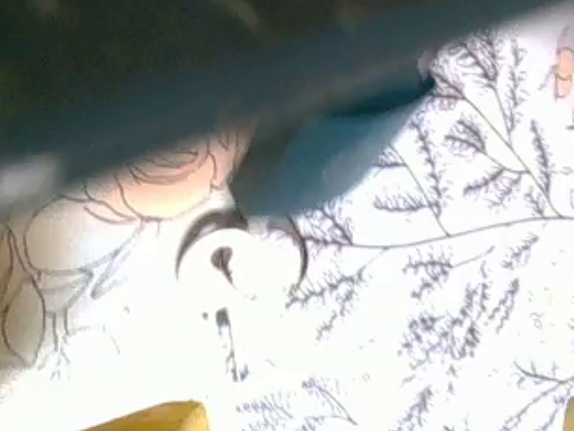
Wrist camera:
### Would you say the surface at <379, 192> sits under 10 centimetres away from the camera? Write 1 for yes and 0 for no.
0

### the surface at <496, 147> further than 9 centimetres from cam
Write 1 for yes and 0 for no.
1

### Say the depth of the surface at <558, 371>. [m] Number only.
0.227

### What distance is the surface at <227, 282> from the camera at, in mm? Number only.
127

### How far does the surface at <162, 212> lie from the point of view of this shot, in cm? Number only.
11.4

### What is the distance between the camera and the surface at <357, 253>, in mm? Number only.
147

